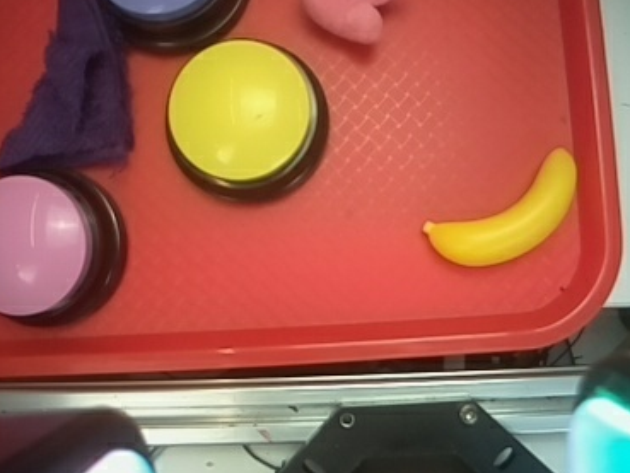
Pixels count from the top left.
Operator: For this image, is the yellow button seen at (x=246, y=115) less than 700 millimeters away from the camera?
Robot: Yes
Operator: What distance separates the red tray seen at (x=497, y=33) from the camera? (Unit: millimeters) Use a full sentence.
Robot: The camera's distance to the red tray seen at (x=497, y=33) comes out to 316 millimeters.
Operator: Depth estimate for the pink-topped button seen at (x=28, y=245), please. (Unit: millimeters) Use a full sentence.
Robot: The pink-topped button seen at (x=28, y=245) has a depth from the camera of 291 millimeters.
Operator: How far from the camera would you say the purple knitted cloth seen at (x=74, y=89) is? (Unit: millimeters) Use a full sentence.
Robot: The purple knitted cloth seen at (x=74, y=89) is at a depth of 305 millimeters.
Operator: what is distance between pixel (x=490, y=116) and pixel (x=342, y=258)
(Unit: millimeters) Use a full sentence.
Robot: In the real scene, pixel (x=490, y=116) and pixel (x=342, y=258) are separated by 116 millimeters, point to point.
